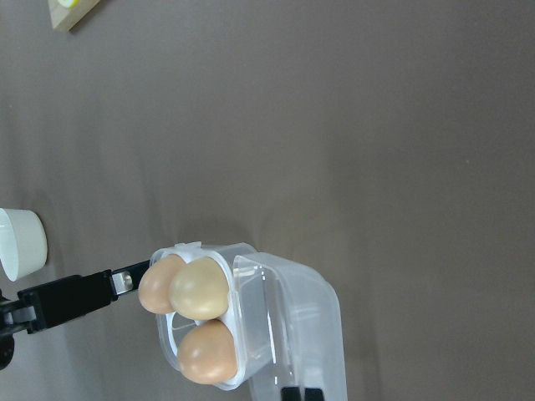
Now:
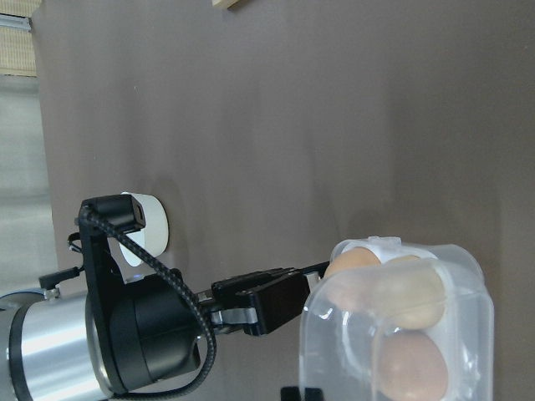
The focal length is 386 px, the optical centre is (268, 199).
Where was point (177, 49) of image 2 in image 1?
[38, 68]
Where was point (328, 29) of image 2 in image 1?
[136, 50]
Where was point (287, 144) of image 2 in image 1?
[121, 153]
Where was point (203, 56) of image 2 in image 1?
[57, 74]
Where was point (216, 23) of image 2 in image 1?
[63, 44]
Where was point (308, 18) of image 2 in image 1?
[122, 40]
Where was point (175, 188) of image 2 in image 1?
[48, 202]
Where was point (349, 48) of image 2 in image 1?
[150, 66]
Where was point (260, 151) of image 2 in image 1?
[104, 161]
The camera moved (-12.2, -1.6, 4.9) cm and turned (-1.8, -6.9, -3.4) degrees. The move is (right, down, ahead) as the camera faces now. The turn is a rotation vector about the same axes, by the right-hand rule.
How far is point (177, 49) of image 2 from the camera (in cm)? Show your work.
Same point in image 1: (38, 68)
Lens distortion: small
Without the rotation = (38, 68) rotated by (1.8, 6.9, 3.4) degrees = (103, 51)
Parallax in x = 103 - 177 = -74 px
Pixels from centre = 103 - 268 = -165 px
Depth = (focal length * move right - pixels from centre * move ahead) / parallax = (386 * (-12.2) - (-165) * 4.9) / (-74) = (-4709.2 - (-808.5)) / (-74) = -3900.7 / (-74) = 52.7 cm
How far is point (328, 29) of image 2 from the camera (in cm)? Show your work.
Same point in image 1: (136, 50)
Lens distortion: small
Without the rotation = (136, 50) rotated by (1.8, 6.9, 3.4) degrees = (194, 35)
Parallax in x = 194 - 328 = -134 px
Pixels from centre = 194 - 268 = -74 px
Depth = (focal length * move right - pixels from centre * move ahead) / parallax = (386 * (-12.2) - (-74) * 4.9) / (-134) = (-4709.2 - (-362.6)) / (-134) = -4346.6 / (-134) = 32.4 cm
